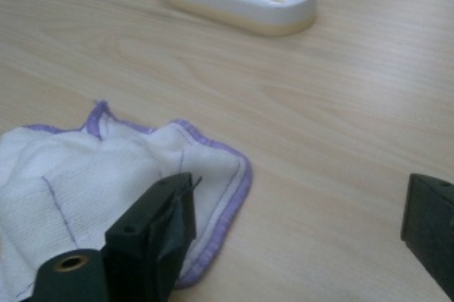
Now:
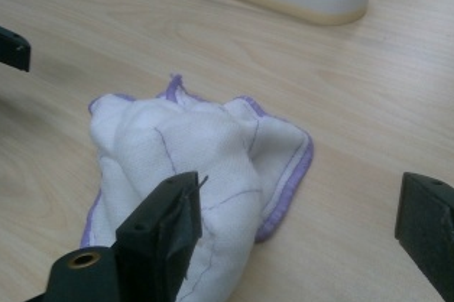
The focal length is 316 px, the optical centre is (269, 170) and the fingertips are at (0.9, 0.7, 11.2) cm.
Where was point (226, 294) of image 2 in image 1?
out of view
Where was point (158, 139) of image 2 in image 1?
[44, 190]
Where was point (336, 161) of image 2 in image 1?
[276, 187]
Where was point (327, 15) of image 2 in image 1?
[275, 25]
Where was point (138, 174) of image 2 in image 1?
[19, 233]
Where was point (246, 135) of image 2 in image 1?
[168, 168]
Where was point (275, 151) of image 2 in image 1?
[208, 181]
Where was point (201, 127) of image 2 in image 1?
[103, 170]
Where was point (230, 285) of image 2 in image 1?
out of view
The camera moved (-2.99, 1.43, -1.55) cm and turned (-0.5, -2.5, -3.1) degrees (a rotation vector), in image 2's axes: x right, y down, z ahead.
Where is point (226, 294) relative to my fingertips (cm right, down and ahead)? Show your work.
Match in image 1: out of view, so can't triangulate
Estimated depth ≈ 13.7 cm
Right of the camera = (x - centre x) · depth / focal length = (226 - 269) · 13.7 / 316 = -1.9 cm
Down from the camera = (y - centre y) · depth / focal length = (294 - 170) · 13.7 / 316 = 5.4 cm
From the fingertips = (right, down, depth) - fingertips = (-1.9, 5.4, 13.7) - (0.9, 0.7, 11.2) = (-2.8, 4.7, 2.5) cm
Between the fingers? no
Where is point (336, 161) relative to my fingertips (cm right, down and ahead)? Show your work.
Match in image 1: (276, 187)
Lens distortion: small
With the camera's turn undone = (276, 187) rotated by (0.5, 2.5, 3.1) degrees = (289, 185)
Disparity in x = 289 - 336 = -47 px
Pixels from centre = 289 - 269 = 20 px
Depth = (focal length · move right - pixels from centre · move ahead) / disparity = (316 · (-2.99) - 20 · (-1.55)) / (-47) = (-944.84 - (-31)) / (-47) = -913.84 / (-47) = 19.4 cm
Right of the camera = (x - centre x) · depth / focal length = (336 - 269) · 19.4 / 316 = 4.1 cm
Down from the camera = (y - centre y) · depth / focal length = (161 - 170) · 19.4 / 316 = -0.6 cm
From the fingertips = (right, down, depth) - fingertips = (4.1, -0.6, 19.4) - (0.9, 0.7, 11.2) = (3.2, -1.3, 8.2) cm
Between the fingers? no
